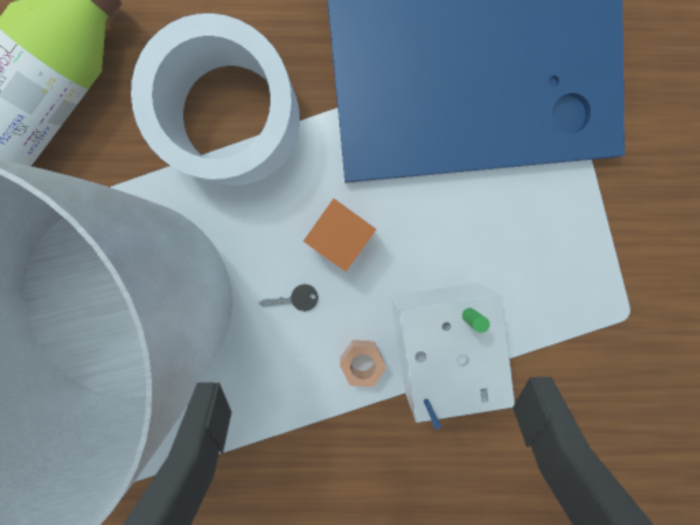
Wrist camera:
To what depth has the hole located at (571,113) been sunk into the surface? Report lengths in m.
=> 0.007
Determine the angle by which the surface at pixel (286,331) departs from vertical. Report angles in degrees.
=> 90
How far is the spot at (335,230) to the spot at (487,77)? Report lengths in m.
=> 0.160
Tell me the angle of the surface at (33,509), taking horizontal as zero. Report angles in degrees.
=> 87
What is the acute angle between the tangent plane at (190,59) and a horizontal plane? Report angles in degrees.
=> 90
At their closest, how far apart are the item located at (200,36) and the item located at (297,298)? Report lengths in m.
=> 0.088
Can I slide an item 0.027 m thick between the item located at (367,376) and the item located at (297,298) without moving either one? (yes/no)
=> yes
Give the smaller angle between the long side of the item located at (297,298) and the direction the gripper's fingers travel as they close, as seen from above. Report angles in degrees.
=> 16
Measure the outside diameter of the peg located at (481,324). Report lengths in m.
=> 0.011
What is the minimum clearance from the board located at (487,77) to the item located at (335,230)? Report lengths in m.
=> 0.015
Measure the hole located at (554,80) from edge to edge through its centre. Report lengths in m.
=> 0.008
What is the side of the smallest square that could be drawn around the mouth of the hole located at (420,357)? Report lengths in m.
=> 0.008
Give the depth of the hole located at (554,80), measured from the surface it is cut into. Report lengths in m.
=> 0.004
